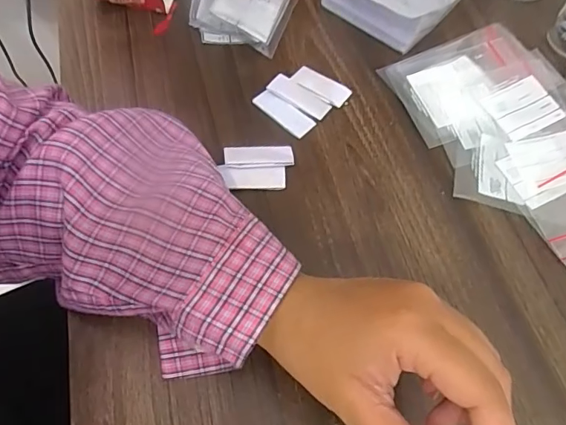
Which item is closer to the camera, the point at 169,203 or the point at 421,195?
the point at 169,203

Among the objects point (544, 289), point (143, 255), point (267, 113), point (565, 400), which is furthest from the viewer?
point (267, 113)

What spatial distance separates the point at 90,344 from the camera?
253mm

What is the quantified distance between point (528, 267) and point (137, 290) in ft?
0.766

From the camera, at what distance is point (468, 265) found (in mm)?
291

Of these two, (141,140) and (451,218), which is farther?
(451,218)

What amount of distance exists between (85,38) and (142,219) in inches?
8.51

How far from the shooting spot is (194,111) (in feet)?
1.097

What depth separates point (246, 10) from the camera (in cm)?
35.8

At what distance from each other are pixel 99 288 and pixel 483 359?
172 millimetres

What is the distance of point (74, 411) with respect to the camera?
236 millimetres

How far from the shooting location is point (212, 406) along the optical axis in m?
0.242

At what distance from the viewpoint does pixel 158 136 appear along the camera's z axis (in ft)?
0.875

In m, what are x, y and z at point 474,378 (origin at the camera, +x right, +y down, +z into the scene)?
(0.067, 0.058, 0.168)

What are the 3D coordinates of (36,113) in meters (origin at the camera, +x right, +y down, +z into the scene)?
(-0.131, -0.053, 0.236)

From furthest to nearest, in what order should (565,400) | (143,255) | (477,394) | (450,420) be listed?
(565,400), (143,255), (450,420), (477,394)

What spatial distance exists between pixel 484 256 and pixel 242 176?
0.160m

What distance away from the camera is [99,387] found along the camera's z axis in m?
0.242

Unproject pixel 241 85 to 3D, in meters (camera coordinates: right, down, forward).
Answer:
(-0.032, -0.096, 0.347)

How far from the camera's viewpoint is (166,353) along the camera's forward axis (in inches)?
9.85

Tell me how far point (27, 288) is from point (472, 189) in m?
0.441

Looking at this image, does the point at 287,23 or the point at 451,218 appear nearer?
the point at 451,218

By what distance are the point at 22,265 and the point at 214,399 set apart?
0.426 feet
